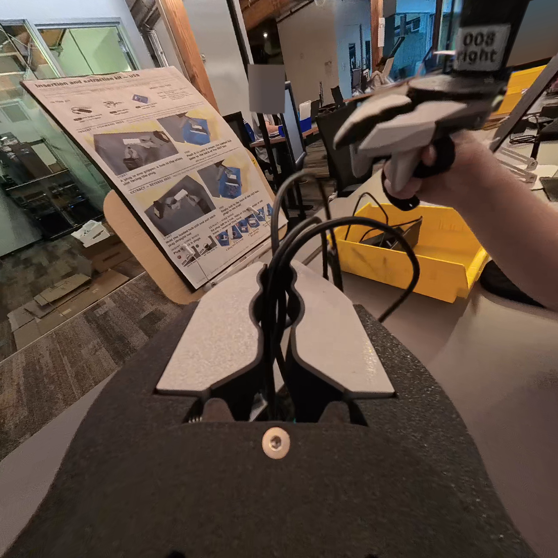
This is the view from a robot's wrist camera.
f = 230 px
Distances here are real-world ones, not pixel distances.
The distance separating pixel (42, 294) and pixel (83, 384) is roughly 1.97m.
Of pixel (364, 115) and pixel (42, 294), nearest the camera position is pixel (364, 115).
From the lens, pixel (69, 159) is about 4.80m away.
